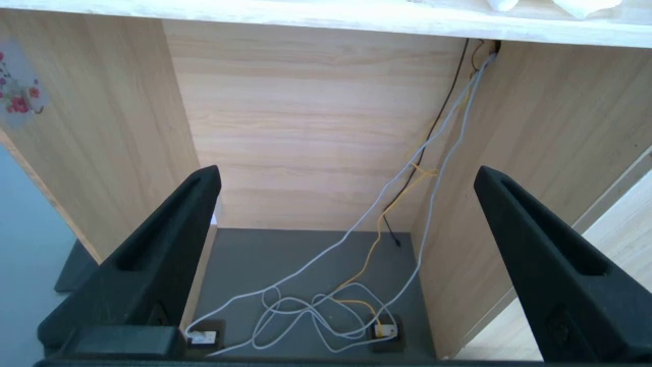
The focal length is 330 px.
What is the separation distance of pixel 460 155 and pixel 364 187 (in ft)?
1.08

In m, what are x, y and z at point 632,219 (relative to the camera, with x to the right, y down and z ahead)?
(0.435, 0.045, 0.499)

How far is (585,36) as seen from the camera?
29.2 cm

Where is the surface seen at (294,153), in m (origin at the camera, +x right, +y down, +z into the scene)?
(-0.096, -0.105, 1.038)

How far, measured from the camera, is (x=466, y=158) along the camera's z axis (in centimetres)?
89.7

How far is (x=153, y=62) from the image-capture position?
74.4 cm

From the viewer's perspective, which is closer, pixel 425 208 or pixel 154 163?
pixel 154 163

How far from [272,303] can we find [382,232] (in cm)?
46.9

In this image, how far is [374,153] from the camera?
40.99 inches

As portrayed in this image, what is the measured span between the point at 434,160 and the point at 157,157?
757 millimetres

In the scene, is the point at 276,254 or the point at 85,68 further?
the point at 276,254

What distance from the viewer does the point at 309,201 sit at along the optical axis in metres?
1.19

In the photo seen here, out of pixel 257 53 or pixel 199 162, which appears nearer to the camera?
pixel 257 53

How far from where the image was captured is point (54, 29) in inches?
18.59

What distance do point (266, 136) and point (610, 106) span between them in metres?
0.76

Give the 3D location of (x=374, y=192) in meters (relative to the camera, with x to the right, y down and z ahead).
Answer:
(0.158, 0.013, 1.159)

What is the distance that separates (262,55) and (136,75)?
0.934 feet

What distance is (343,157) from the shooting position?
1.05 m

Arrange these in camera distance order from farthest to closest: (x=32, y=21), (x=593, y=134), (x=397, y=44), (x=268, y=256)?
(x=268, y=256) → (x=397, y=44) → (x=593, y=134) → (x=32, y=21)

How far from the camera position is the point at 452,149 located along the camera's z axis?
0.97 m

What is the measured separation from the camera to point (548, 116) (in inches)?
24.20

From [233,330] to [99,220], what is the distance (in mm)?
613

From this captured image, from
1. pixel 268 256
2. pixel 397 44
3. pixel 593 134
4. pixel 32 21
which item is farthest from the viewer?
pixel 268 256
